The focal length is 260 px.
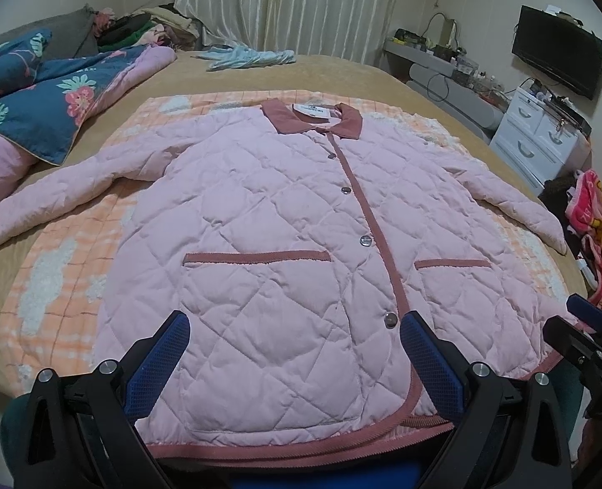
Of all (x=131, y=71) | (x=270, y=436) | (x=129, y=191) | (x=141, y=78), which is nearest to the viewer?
(x=270, y=436)

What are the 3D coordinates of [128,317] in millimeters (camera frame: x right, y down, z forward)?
(-148, 63, 178)

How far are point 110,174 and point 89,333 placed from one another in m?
0.24

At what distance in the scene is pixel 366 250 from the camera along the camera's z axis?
273 mm

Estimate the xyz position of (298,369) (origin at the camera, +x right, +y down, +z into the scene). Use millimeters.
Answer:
(-2, 98, 183)

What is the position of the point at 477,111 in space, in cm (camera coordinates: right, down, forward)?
(122.2, -90.9, 128.0)

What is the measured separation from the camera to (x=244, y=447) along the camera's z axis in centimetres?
15.2

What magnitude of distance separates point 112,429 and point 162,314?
0.17 metres

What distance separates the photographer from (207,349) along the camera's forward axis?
0.18 m

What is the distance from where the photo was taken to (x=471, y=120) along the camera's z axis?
4.458 ft

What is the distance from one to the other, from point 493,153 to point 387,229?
793mm

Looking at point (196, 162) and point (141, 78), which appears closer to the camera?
point (196, 162)

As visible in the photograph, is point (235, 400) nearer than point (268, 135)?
Yes

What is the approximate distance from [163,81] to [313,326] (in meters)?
1.08

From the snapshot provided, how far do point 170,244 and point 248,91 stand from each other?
2.219ft

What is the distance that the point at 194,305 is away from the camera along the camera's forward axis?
201 millimetres

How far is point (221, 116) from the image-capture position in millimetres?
484

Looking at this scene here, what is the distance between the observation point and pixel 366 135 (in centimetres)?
50.9

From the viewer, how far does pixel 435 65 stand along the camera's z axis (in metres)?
1.61

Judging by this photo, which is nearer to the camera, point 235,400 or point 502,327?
point 235,400

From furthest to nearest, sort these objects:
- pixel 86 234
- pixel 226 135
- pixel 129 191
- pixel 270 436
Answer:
pixel 226 135, pixel 129 191, pixel 86 234, pixel 270 436

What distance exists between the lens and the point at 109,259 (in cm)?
24.3

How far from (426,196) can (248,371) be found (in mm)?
366
